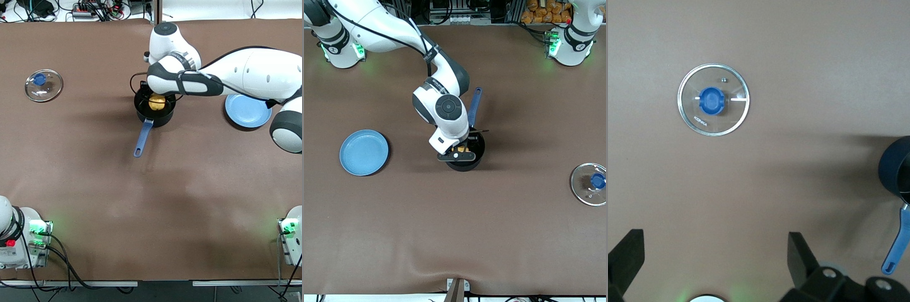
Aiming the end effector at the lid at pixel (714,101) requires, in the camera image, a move up.
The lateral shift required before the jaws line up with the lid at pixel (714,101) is 0.029 metres to the left.
